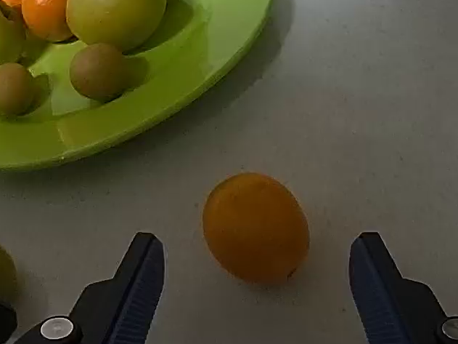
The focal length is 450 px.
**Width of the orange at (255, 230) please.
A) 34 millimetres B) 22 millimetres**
A

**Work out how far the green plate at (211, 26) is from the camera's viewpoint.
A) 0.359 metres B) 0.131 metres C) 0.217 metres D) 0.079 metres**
C

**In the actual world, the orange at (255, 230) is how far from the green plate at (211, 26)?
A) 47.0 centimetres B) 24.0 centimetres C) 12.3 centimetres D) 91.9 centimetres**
C

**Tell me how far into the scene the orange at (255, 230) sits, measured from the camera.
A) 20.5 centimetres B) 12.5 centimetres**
B

